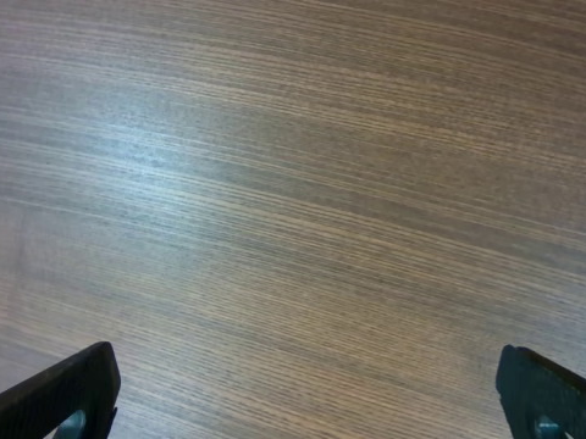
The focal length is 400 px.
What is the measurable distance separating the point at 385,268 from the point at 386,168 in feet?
0.212

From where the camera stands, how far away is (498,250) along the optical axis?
0.781ft

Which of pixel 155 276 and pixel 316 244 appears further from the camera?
pixel 155 276

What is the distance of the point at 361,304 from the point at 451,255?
0.212 ft

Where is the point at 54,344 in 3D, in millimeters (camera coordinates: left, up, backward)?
(175, -92, -300)

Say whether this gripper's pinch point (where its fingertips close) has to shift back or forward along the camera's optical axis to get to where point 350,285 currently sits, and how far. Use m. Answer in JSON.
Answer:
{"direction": "forward", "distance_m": 0.162}

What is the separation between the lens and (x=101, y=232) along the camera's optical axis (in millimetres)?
294

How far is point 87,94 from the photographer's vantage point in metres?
0.298

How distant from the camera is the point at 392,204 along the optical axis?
0.826 feet

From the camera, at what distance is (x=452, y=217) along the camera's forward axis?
9.60 inches

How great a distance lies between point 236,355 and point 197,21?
0.234 m

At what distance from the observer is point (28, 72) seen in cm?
30.9

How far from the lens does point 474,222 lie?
241 millimetres

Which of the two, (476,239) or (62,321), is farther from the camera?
(62,321)

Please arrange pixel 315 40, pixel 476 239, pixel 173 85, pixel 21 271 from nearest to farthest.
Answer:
pixel 476 239, pixel 315 40, pixel 173 85, pixel 21 271

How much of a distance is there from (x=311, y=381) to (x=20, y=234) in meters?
0.242

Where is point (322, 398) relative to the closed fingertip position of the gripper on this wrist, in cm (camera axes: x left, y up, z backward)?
(-1.5, -8.3, -16.4)

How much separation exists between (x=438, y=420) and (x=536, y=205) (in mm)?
148

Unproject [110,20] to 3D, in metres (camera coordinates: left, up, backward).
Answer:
(0.133, 0.146, -0.295)

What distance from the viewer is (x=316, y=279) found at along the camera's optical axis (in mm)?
261

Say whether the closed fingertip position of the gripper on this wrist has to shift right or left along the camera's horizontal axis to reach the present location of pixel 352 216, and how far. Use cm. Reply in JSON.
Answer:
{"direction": "right", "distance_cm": 3.4}

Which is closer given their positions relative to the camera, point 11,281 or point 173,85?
point 173,85

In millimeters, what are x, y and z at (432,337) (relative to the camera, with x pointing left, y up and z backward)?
(-89, -75, -245)

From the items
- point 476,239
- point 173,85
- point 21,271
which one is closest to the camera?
point 476,239

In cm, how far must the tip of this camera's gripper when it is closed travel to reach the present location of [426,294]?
17.2

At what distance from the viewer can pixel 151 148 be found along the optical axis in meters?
0.287

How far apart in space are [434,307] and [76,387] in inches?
8.38
